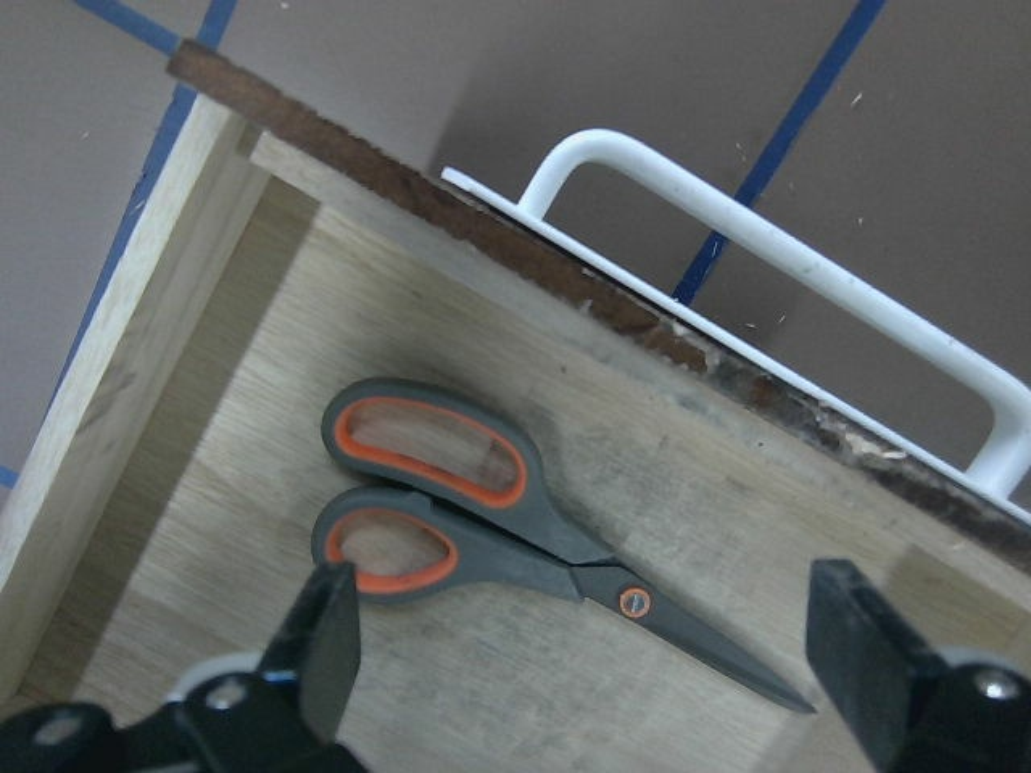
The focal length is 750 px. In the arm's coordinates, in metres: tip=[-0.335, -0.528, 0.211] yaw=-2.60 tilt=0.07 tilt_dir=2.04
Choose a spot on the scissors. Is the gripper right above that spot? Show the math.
Scissors: pixel (467, 466)
Going straight down, the gripper lands at: (569, 419)
Gap right in the image ≈ -0.035 m
Gap up in the image ≈ -0.015 m
Image right, in the arm's axes = (cos(yaw), sin(yaw)) = (cos(-2.60), sin(-2.60)) = (-0.857, -0.516)
Image up, in the arm's axes = (-sin(yaw), cos(yaw)) = (0.516, -0.857)
Move = gap right × image right + gap up × image up = -0.035 × (-0.857, -0.516) + (-0.015) × (0.516, -0.857) = (0.022, 0.031) m
New position = tip + move = (-0.335, -0.528) + (0.022, 0.031) = (-0.313, -0.497) m
Distance to move = √(0.022² + 0.031²) = 0.038 m
Lined up (within 0.02 m)? 0.038 ≥ 0.02, so no
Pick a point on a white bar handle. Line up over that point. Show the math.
White bar handle: pixel (1001, 462)
Going straight down, the gripper lands at: (569, 419)
Gap right in the image ≈ 0.126 m
Gap up in the image ≈ -0.006 m
Image right, in the arm's axes = (cos(yaw), sin(yaw)) = (cos(-2.60), sin(-2.60)) = (-0.857, -0.516)
Image up, in the arm's axes = (-sin(yaw), cos(yaw)) = (0.516, -0.857)
Move = gap right × image right + gap up × image up = 0.126 × (-0.857, -0.516) + (-0.006) × (0.516, -0.857) = (-0.111, -0.060) m
New position = tip + move = (-0.335, -0.528) + (-0.111, -0.060) = (-0.446, -0.588) m
Distance to move = √((-0.111)² + (-0.060)²) = 0.126 m
Lined up to begin with (within 0.02 m)? 0.126 ≥ 0.02, so no
